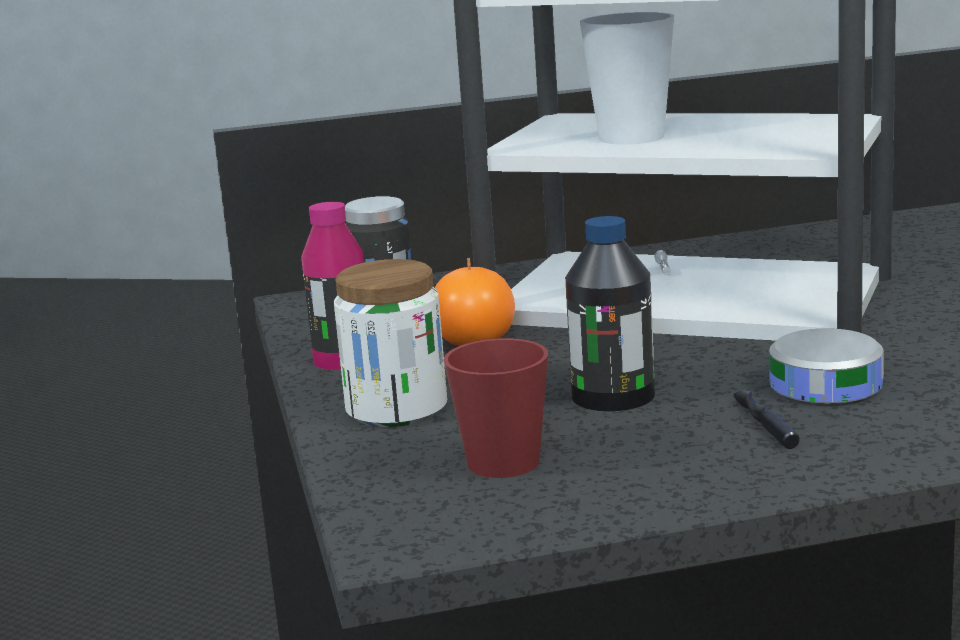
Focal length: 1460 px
<question>Looking at this photo, what's the depth of the cup at [629, 74]? Answer in a sentence.</question>
<answer>I'd estimate 125.8 centimeters.</answer>
<question>Of the spot at pixel [608, 262] and the spot at pixel [441, 93], which lies nearer to the camera? Answer in a sentence.</question>
<answer>It's the spot at pixel [608, 262].</answer>
<question>How far from the camera would you say the bottle at [609, 322] is? Tell me briefly.</question>
<answer>Estimated at 109.3 centimeters.</answer>
